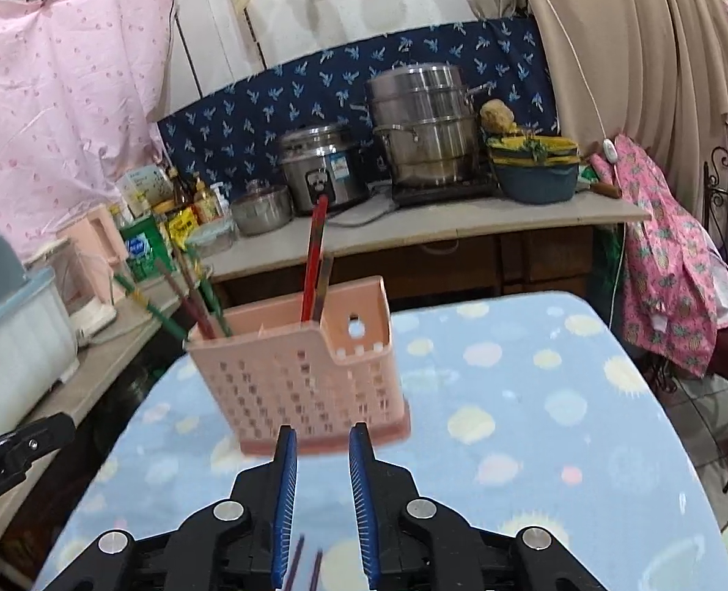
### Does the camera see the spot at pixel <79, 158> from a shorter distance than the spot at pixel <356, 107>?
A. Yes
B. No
A

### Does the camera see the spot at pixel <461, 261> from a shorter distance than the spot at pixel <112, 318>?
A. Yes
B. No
B

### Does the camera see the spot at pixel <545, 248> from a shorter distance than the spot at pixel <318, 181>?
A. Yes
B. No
A

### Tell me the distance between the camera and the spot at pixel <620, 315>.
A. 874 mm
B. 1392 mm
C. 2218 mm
A

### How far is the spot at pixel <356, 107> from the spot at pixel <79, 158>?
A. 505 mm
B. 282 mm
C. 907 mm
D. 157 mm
C

